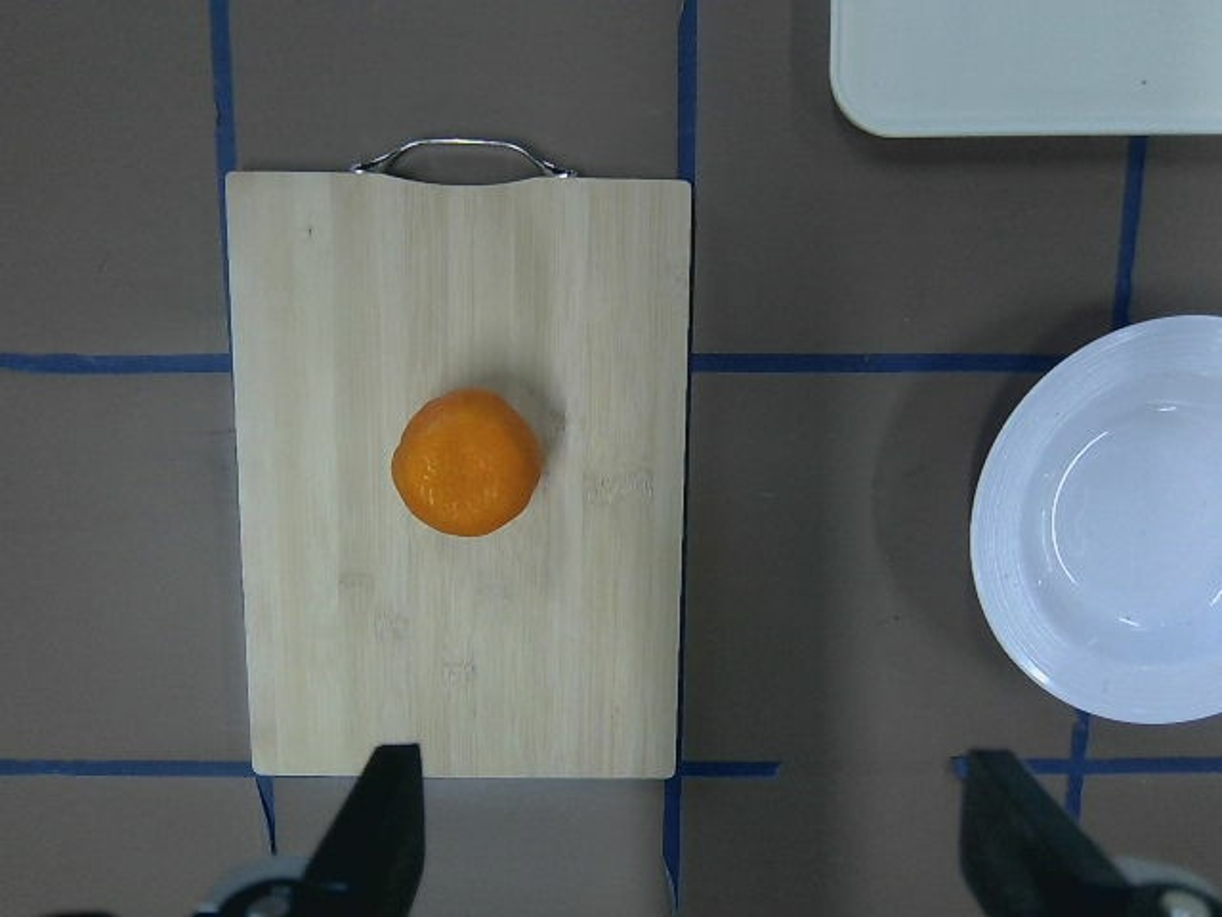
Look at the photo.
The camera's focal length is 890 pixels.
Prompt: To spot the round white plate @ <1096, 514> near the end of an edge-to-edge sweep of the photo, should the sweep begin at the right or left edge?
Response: Left.

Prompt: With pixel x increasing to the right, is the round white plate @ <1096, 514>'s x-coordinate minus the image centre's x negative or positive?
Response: Positive.

